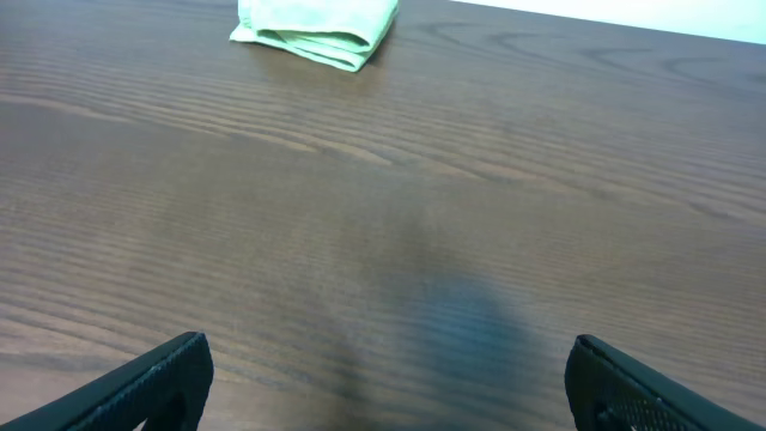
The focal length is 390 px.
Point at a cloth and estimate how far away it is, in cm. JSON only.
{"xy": [328, 30], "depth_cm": 38.2}
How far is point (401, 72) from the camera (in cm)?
40.3
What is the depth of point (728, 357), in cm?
22.6
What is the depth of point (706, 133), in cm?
37.1
